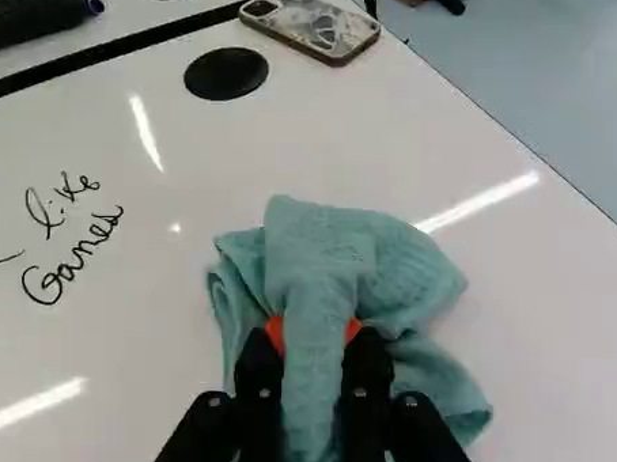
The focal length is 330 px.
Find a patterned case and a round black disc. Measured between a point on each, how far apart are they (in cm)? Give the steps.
Patterned case: at (322, 30), depth ≈ 35.3 cm
Round black disc: at (226, 74), depth ≈ 33.8 cm
Difference in the image plane ≈ 11.6 cm
Depth difference = 35.3 − 33.8 = 1.5 cm
Total distance = √(difference in the image plane² + depth difference²) = √(11.6² + 1.5²) = 11.7 cm
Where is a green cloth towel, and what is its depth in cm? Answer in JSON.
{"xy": [290, 265], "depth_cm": 15.4}
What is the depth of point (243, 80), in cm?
33.2
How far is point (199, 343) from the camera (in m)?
0.210
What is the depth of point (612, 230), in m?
0.236
